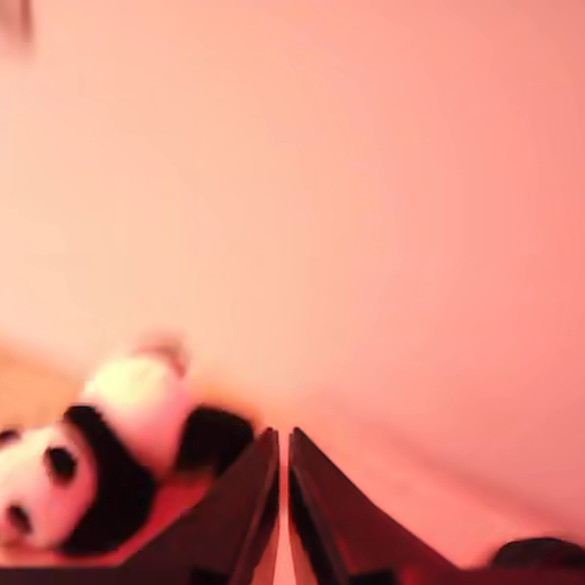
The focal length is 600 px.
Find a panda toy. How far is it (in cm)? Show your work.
Pixel: (72, 483)
Edges: (68, 408), (146, 520)
Apparent size = sqrt((146 - 68)^2 + (520 - 408)^2) = 136 px
Actual size ≈ 8.2 cm
Depth = focal length * actual size / apparent size = 600 * 8.2 / 136 = 36.2 cm
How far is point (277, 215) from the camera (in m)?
0.55
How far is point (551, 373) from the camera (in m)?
0.51
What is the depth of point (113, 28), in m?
0.54
